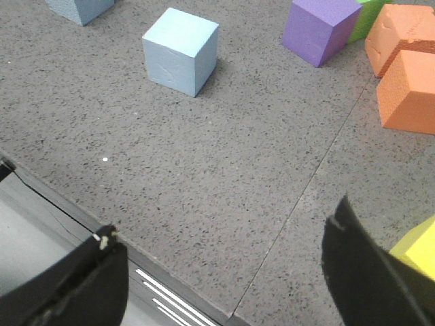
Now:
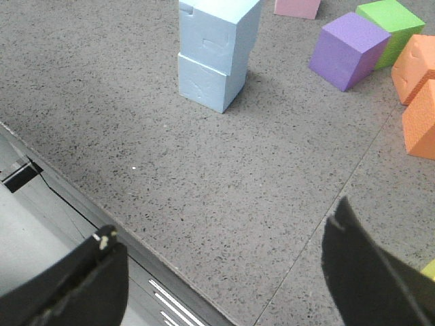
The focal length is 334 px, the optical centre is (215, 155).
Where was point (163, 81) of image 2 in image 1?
[131, 66]
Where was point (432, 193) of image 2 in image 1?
[408, 165]
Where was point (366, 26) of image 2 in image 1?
out of view
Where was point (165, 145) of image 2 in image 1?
[137, 133]
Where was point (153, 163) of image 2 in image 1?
[125, 153]
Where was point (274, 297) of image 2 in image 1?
[255, 278]
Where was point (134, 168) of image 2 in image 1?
[105, 159]
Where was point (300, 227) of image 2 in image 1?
[278, 208]
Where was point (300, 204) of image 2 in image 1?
[277, 185]
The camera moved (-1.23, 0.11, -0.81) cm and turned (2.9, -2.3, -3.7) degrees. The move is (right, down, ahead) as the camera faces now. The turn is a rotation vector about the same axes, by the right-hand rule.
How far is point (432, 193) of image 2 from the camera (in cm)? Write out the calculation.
In image 1: (408, 165)
Lens distortion: small
Without the rotation = (408, 165) rotated by (-2.9, 2.3, 3.7) degrees = (425, 196)
Shift in x = 425 - 432 = -7 px, too small to triangulate
Estimated depth: about 34.5 cm
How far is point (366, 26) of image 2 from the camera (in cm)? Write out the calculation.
In image 1: out of view, so can't triangulate
Estimated depth: about 40.7 cm
